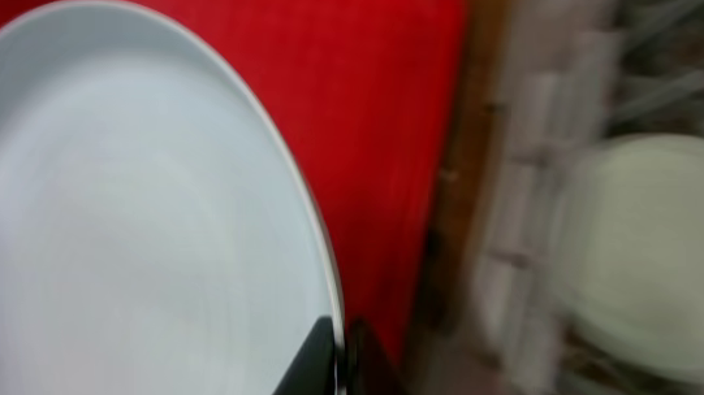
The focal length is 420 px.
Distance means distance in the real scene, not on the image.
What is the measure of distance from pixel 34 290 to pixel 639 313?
0.240 meters

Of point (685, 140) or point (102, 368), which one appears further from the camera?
point (685, 140)

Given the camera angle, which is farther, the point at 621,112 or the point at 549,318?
the point at 621,112

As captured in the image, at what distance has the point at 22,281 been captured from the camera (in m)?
0.148

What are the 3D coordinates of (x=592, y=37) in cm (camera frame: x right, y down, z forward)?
(10.9, -7.3, 19.0)

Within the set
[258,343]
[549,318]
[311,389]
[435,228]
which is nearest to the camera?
[311,389]

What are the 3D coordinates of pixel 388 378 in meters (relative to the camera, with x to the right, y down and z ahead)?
(0.006, 0.028, 0.066)

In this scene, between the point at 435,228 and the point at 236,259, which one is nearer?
the point at 236,259

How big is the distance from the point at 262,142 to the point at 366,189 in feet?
0.522

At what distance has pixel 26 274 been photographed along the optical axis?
0.483 feet

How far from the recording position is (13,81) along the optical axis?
0.135 metres

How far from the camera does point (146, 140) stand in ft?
0.422

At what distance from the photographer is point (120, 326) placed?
0.135m

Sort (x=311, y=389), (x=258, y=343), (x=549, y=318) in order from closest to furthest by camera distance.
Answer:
(x=311, y=389)
(x=258, y=343)
(x=549, y=318)

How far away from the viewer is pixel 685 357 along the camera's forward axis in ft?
0.595

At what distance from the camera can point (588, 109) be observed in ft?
0.607

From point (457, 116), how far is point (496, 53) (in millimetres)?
55

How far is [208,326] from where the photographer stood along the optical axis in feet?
0.412

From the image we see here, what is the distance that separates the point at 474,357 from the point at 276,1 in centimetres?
25.0

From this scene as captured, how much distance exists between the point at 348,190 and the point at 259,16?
0.436 feet

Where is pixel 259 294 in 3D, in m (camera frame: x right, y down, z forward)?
(-0.026, 0.027, 0.118)

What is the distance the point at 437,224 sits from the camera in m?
0.270

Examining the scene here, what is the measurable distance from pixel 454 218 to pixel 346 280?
0.079 meters
